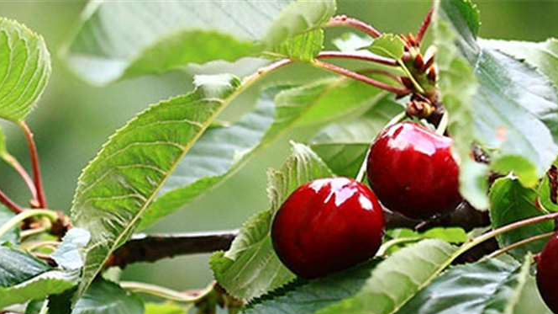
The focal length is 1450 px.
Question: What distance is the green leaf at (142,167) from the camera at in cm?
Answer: About 30.1 centimeters.

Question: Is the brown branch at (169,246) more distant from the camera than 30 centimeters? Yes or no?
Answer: yes

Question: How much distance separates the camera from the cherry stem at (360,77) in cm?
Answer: Around 32.9 centimeters.

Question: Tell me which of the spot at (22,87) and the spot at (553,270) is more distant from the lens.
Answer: That would be the spot at (22,87).

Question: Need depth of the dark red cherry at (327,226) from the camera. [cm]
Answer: Its depth is about 28.8 centimeters.

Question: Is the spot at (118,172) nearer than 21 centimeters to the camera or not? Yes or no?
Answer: no

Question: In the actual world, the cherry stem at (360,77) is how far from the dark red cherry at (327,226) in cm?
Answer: 5.3 centimeters

